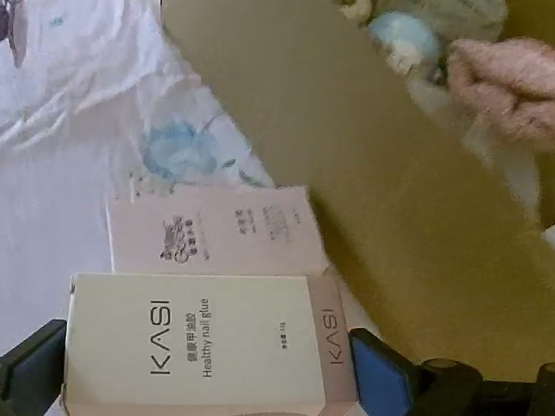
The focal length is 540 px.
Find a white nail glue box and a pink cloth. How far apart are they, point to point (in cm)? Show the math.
White nail glue box: pixel (162, 352), depth ≈ 12.0 cm
Pink cloth: pixel (530, 89), depth ≈ 19.4 cm
Offset in the image plane ≈ 16.8 cm
Depth offset = 19.4 − 12.0 = 7.4 cm
Straight-line distance = √(offset in the image plane² + depth offset²) = √(16.8² + 7.4²) = 18.4 cm
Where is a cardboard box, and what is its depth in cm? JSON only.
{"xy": [430, 242], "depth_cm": 15.4}
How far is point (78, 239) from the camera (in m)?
0.22
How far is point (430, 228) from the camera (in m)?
0.15
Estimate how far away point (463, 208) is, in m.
0.14
